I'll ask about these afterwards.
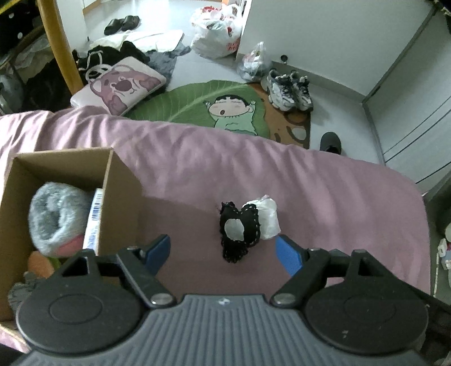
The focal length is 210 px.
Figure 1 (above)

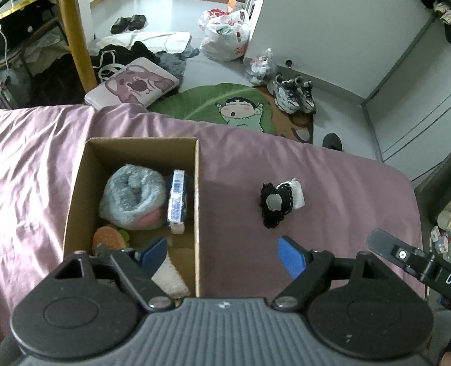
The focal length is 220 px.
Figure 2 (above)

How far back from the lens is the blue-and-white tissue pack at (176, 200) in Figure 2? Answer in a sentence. As far as I can tell, the blue-and-white tissue pack at (176, 200) in Figure 2 is 240 mm from the camera.
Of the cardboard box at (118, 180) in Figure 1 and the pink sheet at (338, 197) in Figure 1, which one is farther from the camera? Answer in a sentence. Between the pink sheet at (338, 197) in Figure 1 and the cardboard box at (118, 180) in Figure 1, the more distant from the lens is the pink sheet.
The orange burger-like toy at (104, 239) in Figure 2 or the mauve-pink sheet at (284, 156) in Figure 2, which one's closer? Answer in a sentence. Of the two, the mauve-pink sheet at (284, 156) in Figure 2 and the orange burger-like toy at (104, 239) in Figure 2, the one nearest the camera is the orange burger-like toy.
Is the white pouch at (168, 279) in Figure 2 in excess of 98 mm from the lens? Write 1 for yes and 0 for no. 1
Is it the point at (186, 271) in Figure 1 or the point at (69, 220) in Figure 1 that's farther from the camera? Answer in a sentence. From the camera's viewpoint, the farther of the point at (186, 271) in Figure 1 and the point at (69, 220) in Figure 1 is the point at (186, 271) in Figure 1.
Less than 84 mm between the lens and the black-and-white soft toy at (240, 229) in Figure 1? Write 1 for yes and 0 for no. 0
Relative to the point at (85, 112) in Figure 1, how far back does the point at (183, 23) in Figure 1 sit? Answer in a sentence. Measured from the camera, the point at (183, 23) in Figure 1 sits behind the point at (85, 112) in Figure 1 by 891 mm.
